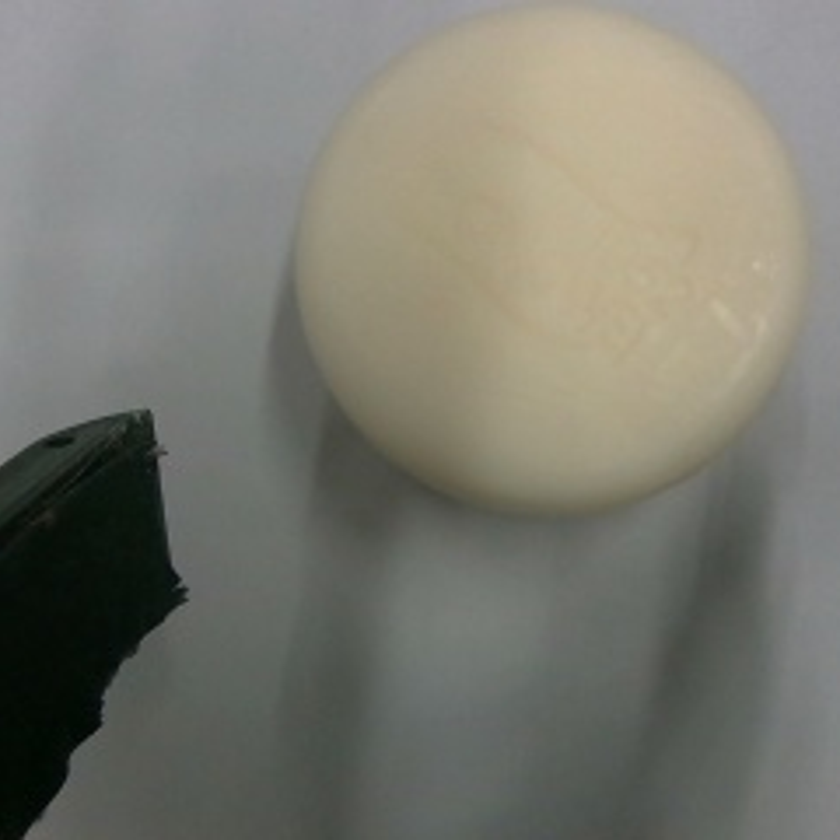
Q: With the gripper opened to 8 centimeters, will the soap bar fit between the fingers?
A: yes
Q: the depth at the soap bar? Tell me briefly.
A: Maybe 9.2 centimeters.
